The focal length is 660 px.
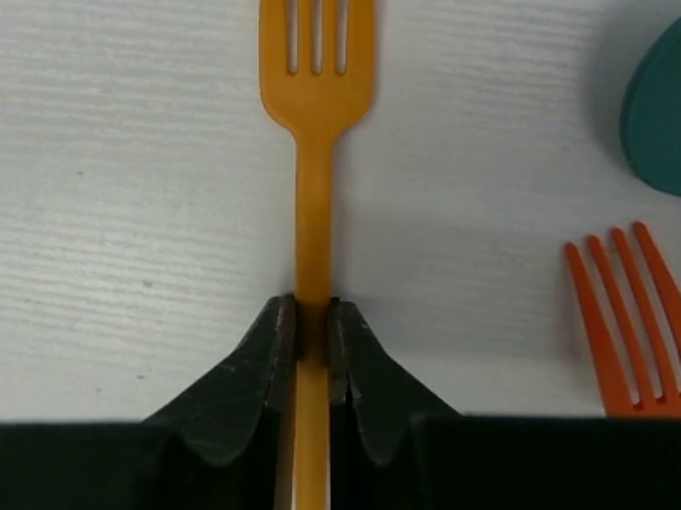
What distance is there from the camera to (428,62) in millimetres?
128

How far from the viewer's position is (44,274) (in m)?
0.148

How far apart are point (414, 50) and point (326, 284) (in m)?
0.052

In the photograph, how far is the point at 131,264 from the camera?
14.7cm

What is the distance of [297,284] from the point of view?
0.471ft

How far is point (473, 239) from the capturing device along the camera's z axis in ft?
0.471

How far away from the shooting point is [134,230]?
144 mm

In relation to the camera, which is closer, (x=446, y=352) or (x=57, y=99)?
(x=57, y=99)

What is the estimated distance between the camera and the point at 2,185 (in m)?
0.140

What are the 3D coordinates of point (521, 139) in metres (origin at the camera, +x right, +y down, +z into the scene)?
(0.037, -0.024, 0.135)

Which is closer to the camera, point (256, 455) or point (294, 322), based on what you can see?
point (256, 455)

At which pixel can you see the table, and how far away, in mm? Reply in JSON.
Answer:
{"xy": [34, 75], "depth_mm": 130}

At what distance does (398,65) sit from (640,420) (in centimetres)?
10.4

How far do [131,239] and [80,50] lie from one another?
0.041m

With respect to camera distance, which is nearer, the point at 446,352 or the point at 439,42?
the point at 439,42

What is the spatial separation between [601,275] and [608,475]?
11.9 cm

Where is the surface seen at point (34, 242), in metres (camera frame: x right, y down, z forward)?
(-0.069, -0.003, 0.145)

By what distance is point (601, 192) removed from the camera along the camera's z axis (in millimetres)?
139

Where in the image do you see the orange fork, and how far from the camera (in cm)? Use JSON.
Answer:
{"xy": [314, 109], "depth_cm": 12.9}
